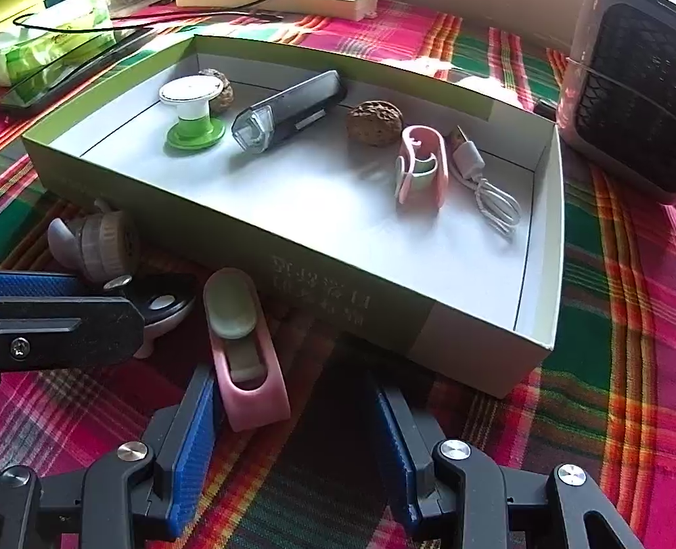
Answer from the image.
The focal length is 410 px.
How far back from the lens is point (343, 236) in inches?
=> Approximately 6.6 in.
What depth would a depth sensor at the camera report for point (468, 462) in inches?
=> Approximately 3.0 in.
How much distance separates the camera from point (159, 369) in inches?
=> Approximately 5.0 in.
Tell me if point (345, 452) is farther away than point (217, 171).
=> No.
